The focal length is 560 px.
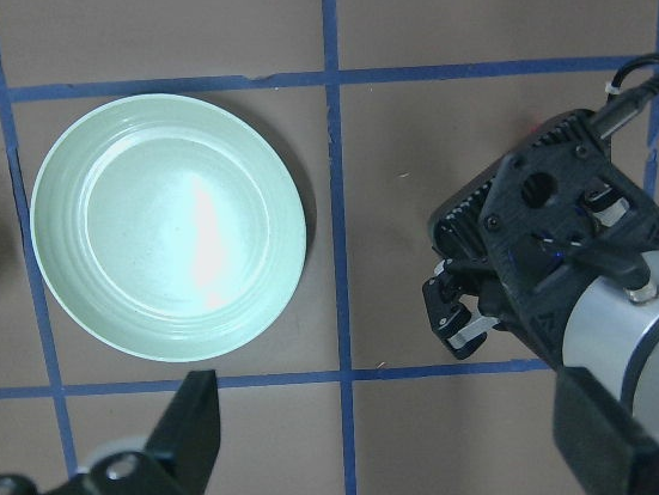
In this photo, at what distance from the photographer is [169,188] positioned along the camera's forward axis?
42.3 cm

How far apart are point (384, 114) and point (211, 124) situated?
126mm

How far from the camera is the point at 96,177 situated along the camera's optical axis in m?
0.42

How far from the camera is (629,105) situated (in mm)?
248

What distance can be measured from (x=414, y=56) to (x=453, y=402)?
0.28 m

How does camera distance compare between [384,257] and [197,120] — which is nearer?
[197,120]

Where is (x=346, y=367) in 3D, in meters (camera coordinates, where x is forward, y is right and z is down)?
(0.468, 0.014, 0.100)

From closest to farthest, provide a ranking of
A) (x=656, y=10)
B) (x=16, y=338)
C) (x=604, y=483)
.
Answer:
(x=604, y=483)
(x=656, y=10)
(x=16, y=338)

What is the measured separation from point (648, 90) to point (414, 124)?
178 millimetres

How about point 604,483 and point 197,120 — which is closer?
point 604,483

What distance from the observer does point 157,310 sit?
44.6 cm

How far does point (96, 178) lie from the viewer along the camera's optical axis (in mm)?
418

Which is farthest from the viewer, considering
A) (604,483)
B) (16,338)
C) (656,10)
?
(16,338)

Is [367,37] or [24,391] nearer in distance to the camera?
[367,37]

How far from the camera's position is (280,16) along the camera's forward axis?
0.40 meters

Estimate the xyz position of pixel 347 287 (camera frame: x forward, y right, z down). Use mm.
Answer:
(449, 14, 32)

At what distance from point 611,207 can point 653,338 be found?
69 millimetres

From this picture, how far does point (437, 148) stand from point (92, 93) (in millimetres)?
256

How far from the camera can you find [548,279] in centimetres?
23.5

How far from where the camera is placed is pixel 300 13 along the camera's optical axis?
394 mm

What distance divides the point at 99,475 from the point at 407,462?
1.433 feet

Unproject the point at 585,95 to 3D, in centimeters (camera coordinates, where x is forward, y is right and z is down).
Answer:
(40.6, 18.9, -11.3)

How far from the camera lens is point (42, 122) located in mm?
416
